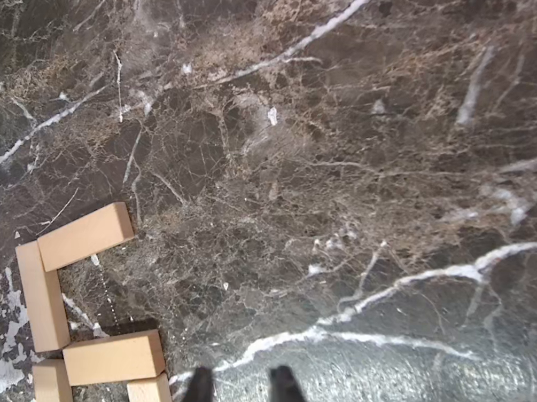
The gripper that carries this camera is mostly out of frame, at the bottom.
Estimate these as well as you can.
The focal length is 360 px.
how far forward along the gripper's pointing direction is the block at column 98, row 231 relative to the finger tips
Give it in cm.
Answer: Approx. 18 cm.
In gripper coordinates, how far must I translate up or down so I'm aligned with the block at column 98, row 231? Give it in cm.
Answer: Down by 7 cm.
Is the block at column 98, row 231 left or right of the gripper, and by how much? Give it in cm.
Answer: Left by 11 cm.
